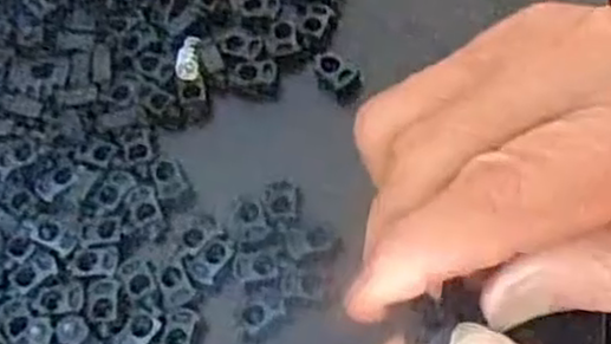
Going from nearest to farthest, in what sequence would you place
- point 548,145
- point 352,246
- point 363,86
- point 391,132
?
1. point 548,145
2. point 391,132
3. point 352,246
4. point 363,86

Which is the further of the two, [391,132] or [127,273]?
[127,273]

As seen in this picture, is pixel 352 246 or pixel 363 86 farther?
pixel 363 86

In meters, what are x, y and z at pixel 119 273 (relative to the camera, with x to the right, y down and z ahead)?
(-0.054, 0.029, 0.261)

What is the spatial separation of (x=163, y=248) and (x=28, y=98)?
0.072 metres

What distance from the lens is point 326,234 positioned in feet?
0.836

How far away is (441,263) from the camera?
0.593ft

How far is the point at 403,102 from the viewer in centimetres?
19.7

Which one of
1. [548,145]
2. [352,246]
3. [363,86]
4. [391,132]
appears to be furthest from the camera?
[363,86]

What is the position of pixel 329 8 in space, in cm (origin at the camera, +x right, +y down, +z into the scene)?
(0.8, -5.5, 29.2)

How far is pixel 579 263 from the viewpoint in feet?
0.617

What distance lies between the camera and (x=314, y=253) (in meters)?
0.254

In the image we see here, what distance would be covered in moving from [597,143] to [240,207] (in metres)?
0.125

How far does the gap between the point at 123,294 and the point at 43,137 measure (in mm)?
61

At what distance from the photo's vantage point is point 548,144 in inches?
6.81

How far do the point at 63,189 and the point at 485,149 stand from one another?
146 millimetres

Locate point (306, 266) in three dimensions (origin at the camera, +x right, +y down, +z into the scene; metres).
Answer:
(0.000, 0.027, 0.252)

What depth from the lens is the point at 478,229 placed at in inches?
6.89

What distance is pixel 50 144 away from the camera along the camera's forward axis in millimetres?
282

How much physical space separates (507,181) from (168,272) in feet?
0.392

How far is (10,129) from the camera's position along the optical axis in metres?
0.285

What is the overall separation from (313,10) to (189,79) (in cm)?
4.7

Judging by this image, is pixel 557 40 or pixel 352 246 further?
pixel 352 246
